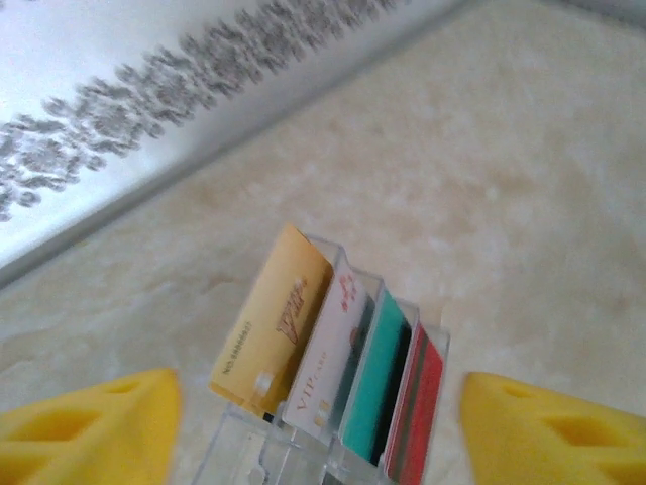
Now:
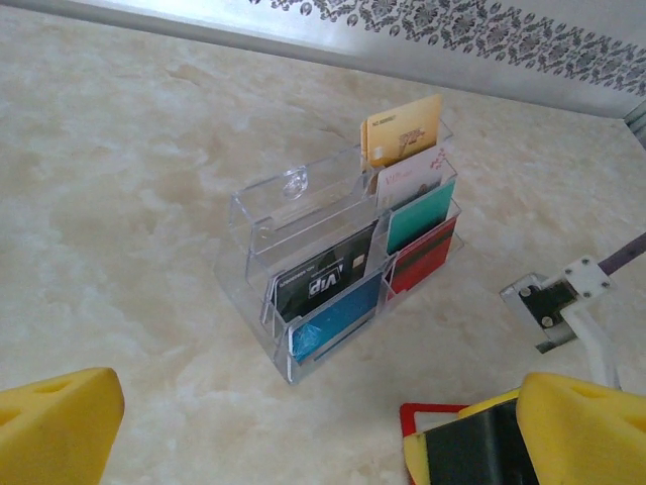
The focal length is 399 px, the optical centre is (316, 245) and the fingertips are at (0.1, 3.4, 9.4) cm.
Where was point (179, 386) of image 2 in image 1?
out of view
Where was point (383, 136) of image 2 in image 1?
[254, 359]
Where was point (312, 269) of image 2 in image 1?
out of view
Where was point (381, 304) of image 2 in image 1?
out of view
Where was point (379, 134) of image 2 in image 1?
[245, 366]
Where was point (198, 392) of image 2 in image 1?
out of view
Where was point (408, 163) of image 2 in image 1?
[312, 351]
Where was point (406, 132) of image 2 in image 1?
[280, 312]
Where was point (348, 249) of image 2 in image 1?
out of view
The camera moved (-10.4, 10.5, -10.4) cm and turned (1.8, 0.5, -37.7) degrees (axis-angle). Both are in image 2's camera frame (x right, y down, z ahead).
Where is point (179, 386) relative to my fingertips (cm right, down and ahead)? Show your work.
Match in image 1: out of view, so can't triangulate
Depth ≈ 25.1 cm
Right of the camera = (x - centre x) × depth / focal length = (179 - 316) × 25.1 / 399 = -8.6 cm
Down from the camera = (y - centre y) × depth / focal length = (386 - 245) × 25.1 / 399 = 8.9 cm
From the fingertips = (right, down, depth) - fingertips = (-8.6, 8.9, 25.1) - (0.1, 3.4, 9.4) = (-8.7, 5.5, 15.7) cm
Between the fingers? no
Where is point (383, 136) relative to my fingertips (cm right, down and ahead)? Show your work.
Match in image 1: (254, 359)
Lens distortion: small
Without the rotation = (254, 359) rotated by (-1.8, -0.5, 37.7) degrees = (189, 308)
Disparity in x = 189 - 383 = -194 px
Pixels from centre = 189 - 316 = -127 px
Depth = (focal length × move right - pixels from centre × move ahead) / disparity = (399 × (-10.4) - (-127) × (-10.4)) / (-194) = (-4149.6 - 1320.8) / (-194) = -5470.4 / (-194) = 28.2 cm
Right of the camera = (x - centre x) × depth / focal length = (383 - 316) × 28.2 / 399 = 4.7 cm
Down from the camera = (y - centre y) × depth / focal length = (136 - 245) × 28.2 / 399 = -7.7 cm
From the fingertips = (right, down, depth) - fingertips = (4.7, -7.7, 28.2) - (0.1, 3.4, 9.4) = (4.6, -11.1, 18.8) cm
Between the fingers? no
